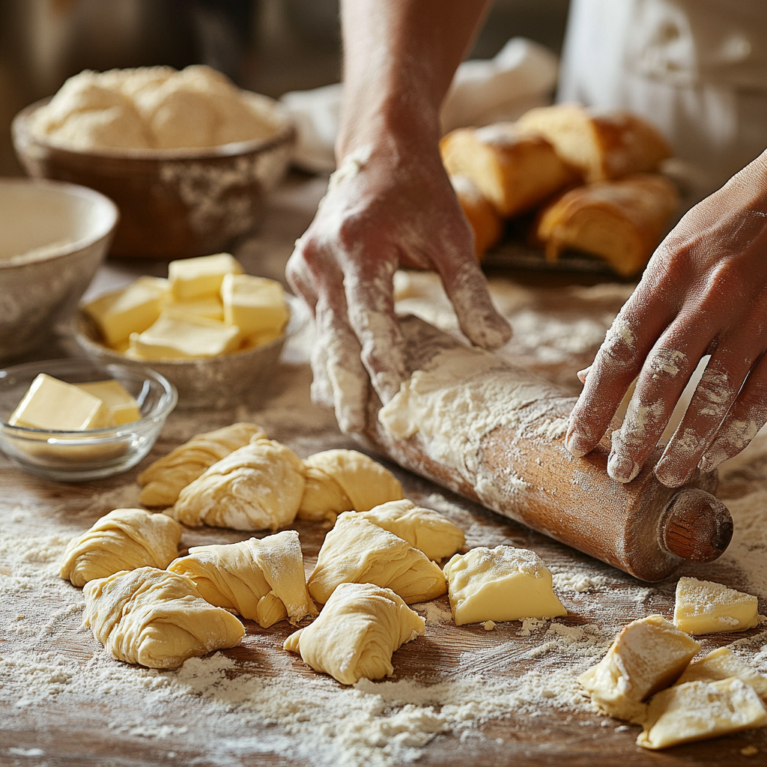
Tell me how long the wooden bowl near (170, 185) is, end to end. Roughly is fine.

23 centimetres end to end.

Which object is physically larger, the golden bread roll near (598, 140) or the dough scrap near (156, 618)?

Looks like the golden bread roll.

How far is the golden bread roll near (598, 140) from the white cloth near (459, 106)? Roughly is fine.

Best guess: 24 centimetres.

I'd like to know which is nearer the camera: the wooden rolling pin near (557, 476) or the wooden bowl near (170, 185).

The wooden rolling pin is the nearer one.

